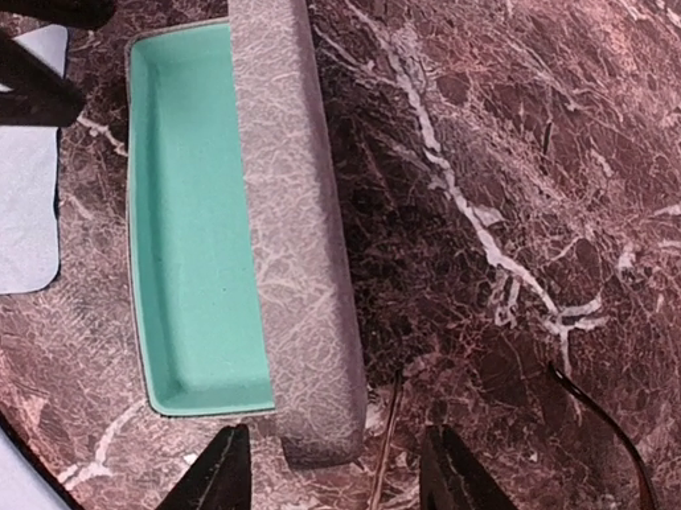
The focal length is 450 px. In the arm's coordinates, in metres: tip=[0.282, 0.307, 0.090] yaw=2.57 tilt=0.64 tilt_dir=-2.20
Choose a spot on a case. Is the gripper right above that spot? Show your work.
Case: pixel (304, 243)
Where the gripper would land: (336, 447)
Gap right in the image ~ -0.006 m
Gap up in the image ~ 0.047 m
Image right, in the arm's axes = (cos(yaw), sin(yaw)) = (cos(2.57), sin(2.57)) = (-0.841, 0.541)
Image up, in the arm's axes = (-sin(yaw), cos(yaw)) = (-0.541, -0.841)
Move = gap right * image right + gap up * image up = -0.006 * (-0.841, 0.541) + 0.047 * (-0.541, -0.841) = (-0.020, -0.043) m
New position = tip + move = (0.282, 0.307) + (-0.020, -0.043) = (0.262, 0.264) m
Length of the move = sqrt((-0.020)**2 + (-0.043)**2) = 0.047 m
Lined up (within 0.02 m)? 0.047 >= 0.02, so no
